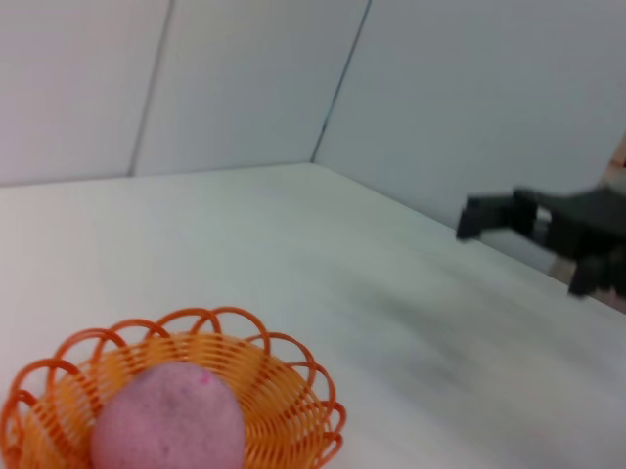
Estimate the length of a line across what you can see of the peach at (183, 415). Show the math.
Actual span: about 5.8 cm
Opposite edges: (100, 415), (242, 415)
Span in pixels = 242 - 100 = 142 px
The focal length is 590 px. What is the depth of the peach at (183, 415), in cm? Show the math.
Distance = focal length * actual span / span in pixels = 590 * 5.8 / 142 = 24.1 cm
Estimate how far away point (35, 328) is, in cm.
34.4
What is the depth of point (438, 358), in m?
0.479
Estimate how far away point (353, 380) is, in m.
0.406
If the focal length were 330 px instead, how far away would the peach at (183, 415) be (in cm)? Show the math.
Distance = focal length * actual span / span in pixels = 330 * 5.8 / 142 = 13.5 cm
